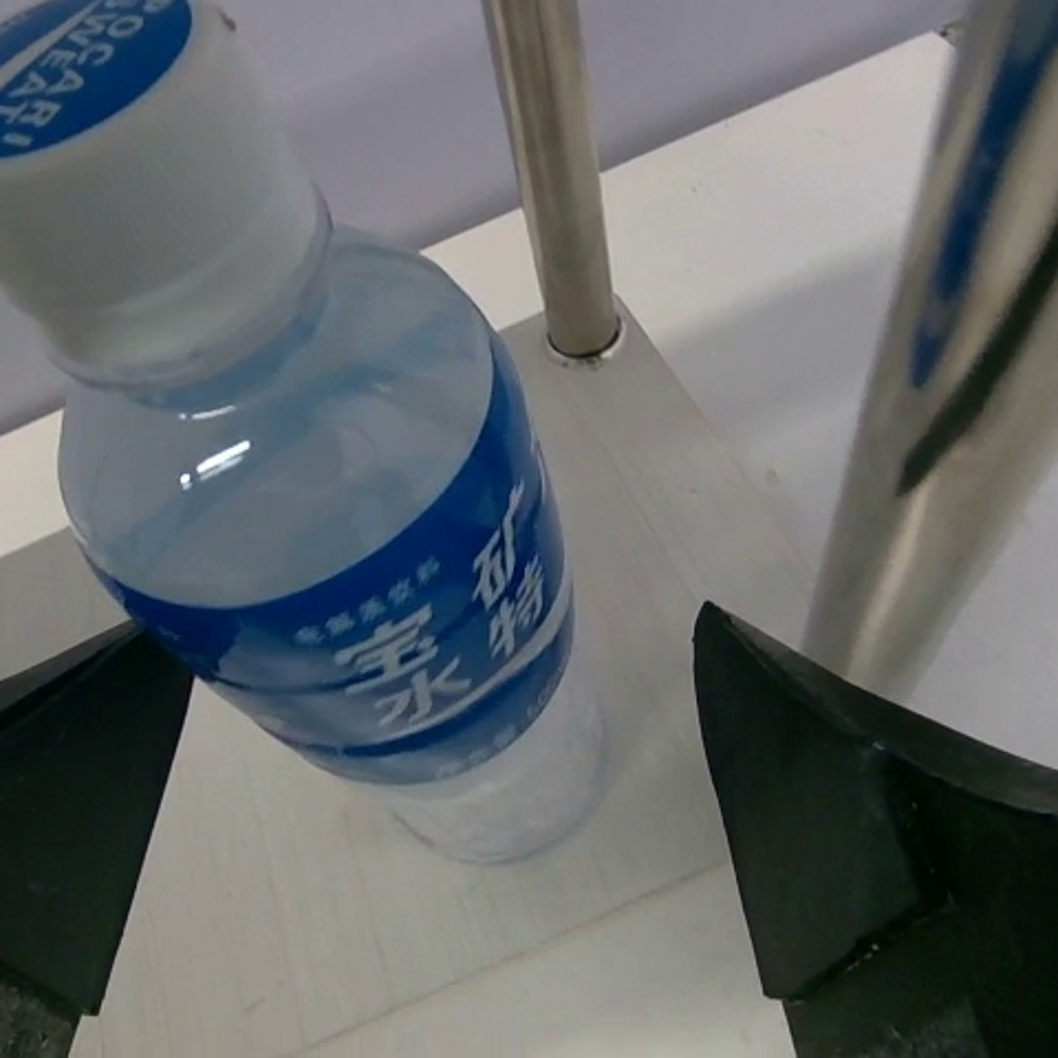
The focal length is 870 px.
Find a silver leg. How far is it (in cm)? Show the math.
Pixel: (549, 115)
Edges: (518, 182), (598, 168)
Apparent size = √((598 - 518)² + (182 - 168)²) = 81 px
Real size ≈ 2.3 cm
Distance = focal length × real size / apparent size = 870 × 2.3 / 81 = 24.7 cm
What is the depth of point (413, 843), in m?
0.23
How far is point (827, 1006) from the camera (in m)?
0.09
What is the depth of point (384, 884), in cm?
23.1
